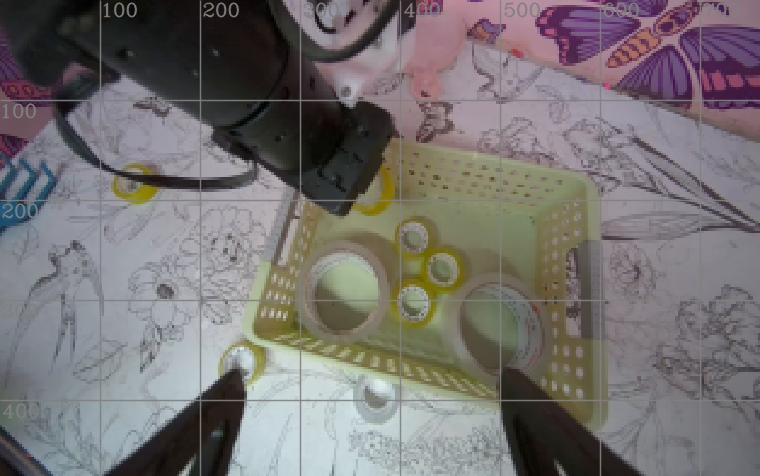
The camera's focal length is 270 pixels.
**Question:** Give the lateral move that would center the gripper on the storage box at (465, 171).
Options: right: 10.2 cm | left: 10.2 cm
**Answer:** right: 10.2 cm

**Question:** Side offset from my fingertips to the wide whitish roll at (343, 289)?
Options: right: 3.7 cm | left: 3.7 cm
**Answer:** left: 3.7 cm

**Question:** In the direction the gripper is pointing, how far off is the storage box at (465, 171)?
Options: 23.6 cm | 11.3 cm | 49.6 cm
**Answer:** 23.6 cm

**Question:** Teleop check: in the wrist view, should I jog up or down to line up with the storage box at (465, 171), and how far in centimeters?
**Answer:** Up: 1.2 cm.

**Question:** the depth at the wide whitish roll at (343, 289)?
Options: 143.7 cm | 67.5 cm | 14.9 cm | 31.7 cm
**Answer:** 31.7 cm

